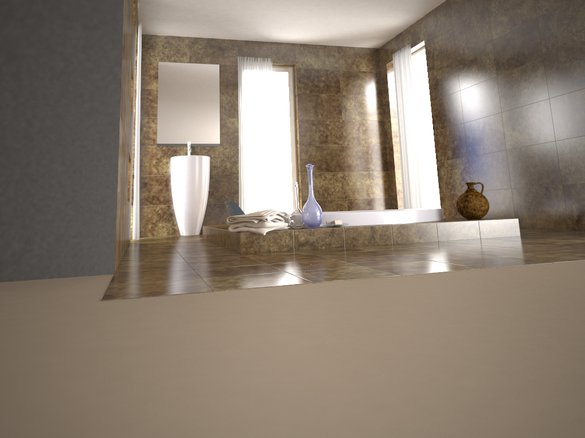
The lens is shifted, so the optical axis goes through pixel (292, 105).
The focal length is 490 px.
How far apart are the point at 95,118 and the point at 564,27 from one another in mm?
3615

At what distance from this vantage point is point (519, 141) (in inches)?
175

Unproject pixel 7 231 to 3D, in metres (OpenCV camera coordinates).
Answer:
(-1.19, 0.53, 2.07)

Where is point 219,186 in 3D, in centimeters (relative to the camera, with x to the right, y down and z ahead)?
(-90, 100, 613)

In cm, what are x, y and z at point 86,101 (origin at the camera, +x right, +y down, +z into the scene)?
(-95, -2, 227)

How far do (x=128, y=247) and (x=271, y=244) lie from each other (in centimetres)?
157

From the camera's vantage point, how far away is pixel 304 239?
3.05 m

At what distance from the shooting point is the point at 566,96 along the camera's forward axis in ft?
13.0

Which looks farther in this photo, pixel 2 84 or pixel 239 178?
pixel 239 178

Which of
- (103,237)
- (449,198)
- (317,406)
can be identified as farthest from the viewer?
(449,198)

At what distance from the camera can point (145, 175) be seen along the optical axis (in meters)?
5.91

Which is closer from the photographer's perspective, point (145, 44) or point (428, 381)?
point (428, 381)

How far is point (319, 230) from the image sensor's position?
10.1ft

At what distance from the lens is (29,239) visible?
6.85 feet

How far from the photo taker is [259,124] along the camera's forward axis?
21.1ft

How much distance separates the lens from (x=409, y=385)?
2.25 feet

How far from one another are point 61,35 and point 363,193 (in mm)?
5035

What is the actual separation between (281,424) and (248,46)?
619 centimetres

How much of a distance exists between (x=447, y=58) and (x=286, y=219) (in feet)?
10.0

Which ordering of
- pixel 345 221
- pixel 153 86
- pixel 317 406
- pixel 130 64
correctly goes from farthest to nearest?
pixel 153 86, pixel 130 64, pixel 345 221, pixel 317 406

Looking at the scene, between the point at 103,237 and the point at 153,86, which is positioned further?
the point at 153,86

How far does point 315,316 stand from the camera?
115 centimetres

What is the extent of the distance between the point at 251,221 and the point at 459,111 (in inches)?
124
